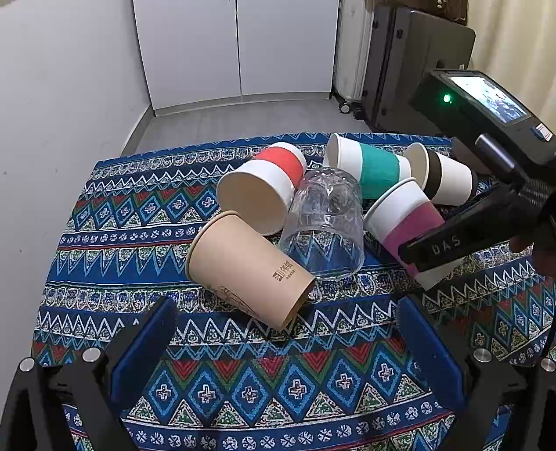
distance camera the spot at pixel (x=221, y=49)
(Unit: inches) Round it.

Roughly 44 in from the viewpoint.

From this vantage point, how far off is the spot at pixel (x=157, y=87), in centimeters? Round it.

That's 121 cm.

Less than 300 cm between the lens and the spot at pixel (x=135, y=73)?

yep

